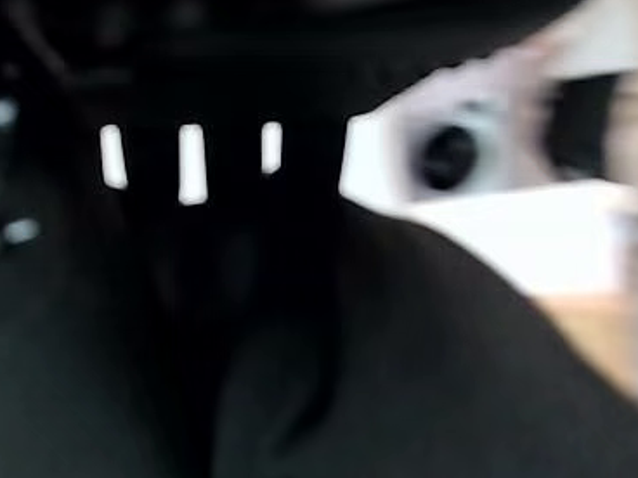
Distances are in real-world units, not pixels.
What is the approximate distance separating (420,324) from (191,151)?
4.5 cm

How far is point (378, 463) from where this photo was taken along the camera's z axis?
74 millimetres

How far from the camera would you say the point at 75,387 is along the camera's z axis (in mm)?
68

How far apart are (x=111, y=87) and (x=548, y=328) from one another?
7.5cm

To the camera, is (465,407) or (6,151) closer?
(6,151)

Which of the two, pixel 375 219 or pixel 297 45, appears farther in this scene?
pixel 375 219

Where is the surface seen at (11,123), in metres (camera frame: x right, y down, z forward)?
(-0.035, -0.013, 0.055)

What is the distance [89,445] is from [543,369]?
0.221 ft

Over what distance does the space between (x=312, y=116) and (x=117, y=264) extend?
1.34 inches

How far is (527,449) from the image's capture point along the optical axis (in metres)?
0.076

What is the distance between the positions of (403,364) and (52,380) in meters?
0.049

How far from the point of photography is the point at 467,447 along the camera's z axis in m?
0.075

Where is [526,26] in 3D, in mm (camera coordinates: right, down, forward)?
(23, -25, 66)

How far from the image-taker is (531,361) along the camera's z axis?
0.083 m

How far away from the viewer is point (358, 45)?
0.063 meters

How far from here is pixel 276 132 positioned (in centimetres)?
8.5

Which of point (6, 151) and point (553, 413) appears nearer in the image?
point (6, 151)

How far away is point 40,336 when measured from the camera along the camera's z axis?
0.208 ft

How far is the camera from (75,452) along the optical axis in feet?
0.238

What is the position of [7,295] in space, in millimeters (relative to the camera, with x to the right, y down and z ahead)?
(-38, 7, 59)

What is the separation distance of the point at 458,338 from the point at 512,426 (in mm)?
13
